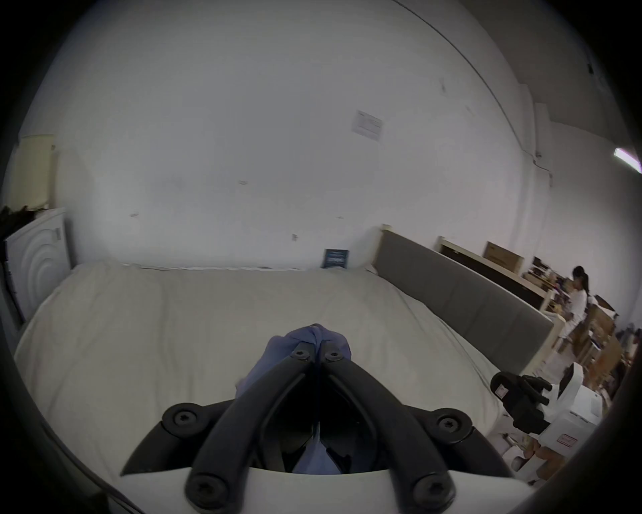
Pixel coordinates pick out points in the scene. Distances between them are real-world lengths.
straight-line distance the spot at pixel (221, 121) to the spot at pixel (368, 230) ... 1.150m
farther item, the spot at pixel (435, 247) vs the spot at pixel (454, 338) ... The spot at pixel (435, 247)
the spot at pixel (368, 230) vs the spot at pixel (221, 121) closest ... The spot at pixel (221, 121)
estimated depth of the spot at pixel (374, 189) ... 1.214m
